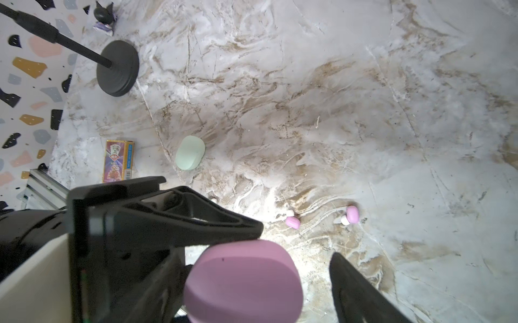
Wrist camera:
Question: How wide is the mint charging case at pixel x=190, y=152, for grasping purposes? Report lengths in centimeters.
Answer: 4.6cm

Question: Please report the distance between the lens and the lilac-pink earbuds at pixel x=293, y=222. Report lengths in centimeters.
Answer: 26.6cm

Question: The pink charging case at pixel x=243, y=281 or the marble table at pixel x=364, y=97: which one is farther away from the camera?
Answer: the marble table

